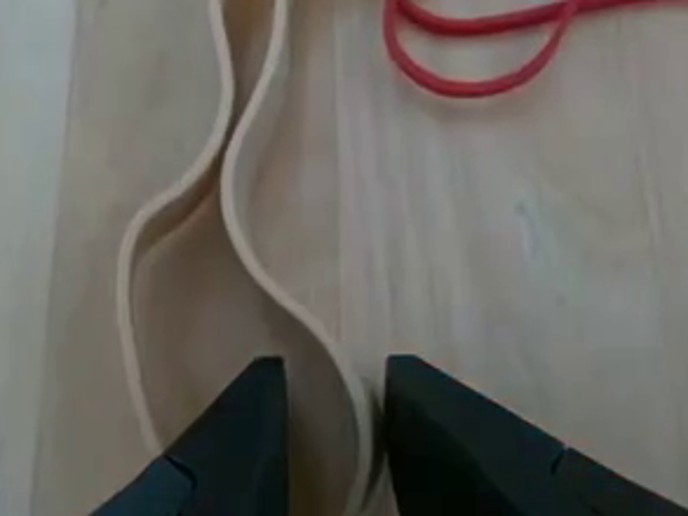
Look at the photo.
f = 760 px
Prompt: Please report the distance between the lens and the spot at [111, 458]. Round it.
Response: Looks like 12 centimeters.

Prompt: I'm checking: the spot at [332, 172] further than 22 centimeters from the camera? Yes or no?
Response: no

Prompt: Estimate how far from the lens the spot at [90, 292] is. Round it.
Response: I'd say 12 centimeters.

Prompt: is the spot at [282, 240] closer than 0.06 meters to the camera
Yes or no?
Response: no

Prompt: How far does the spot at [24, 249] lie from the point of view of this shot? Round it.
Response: About 13 centimeters from the camera.

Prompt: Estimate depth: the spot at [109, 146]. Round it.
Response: Maybe 13 centimeters.

